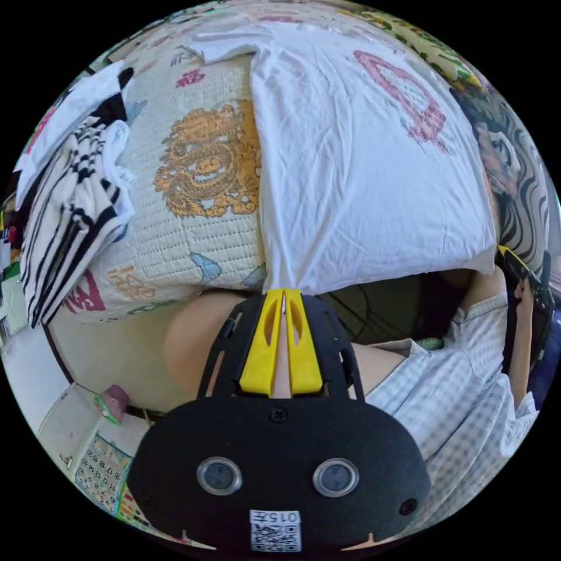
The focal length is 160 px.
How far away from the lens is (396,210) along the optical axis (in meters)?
0.213

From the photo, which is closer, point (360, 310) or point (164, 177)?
point (164, 177)

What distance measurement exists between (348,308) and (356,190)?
90.8 cm

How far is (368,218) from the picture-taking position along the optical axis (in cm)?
21.3

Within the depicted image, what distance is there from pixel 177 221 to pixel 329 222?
0.204 meters

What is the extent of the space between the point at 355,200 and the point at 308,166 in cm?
8.1

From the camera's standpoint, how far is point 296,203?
7.89 inches

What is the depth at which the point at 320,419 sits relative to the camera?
44 mm

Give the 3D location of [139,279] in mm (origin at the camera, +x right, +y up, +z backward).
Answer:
(-215, 11, -188)

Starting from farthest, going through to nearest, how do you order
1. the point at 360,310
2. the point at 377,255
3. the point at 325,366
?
the point at 360,310 → the point at 377,255 → the point at 325,366

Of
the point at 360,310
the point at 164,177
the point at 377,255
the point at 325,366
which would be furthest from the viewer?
the point at 360,310

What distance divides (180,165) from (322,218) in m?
0.220

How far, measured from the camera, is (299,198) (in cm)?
19.9

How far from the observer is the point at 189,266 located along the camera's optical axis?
0.196 m

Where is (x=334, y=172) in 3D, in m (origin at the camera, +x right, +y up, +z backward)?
(0.071, 0.161, -0.194)

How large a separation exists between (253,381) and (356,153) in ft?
0.926

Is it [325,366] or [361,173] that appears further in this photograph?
[361,173]

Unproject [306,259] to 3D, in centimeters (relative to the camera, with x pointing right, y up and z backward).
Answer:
(3.2, 3.8, -22.8)

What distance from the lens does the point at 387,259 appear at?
0.826 ft

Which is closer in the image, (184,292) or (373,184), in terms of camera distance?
(373,184)

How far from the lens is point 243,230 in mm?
198

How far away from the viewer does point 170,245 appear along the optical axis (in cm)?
18.3

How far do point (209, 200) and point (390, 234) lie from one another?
27.3 centimetres
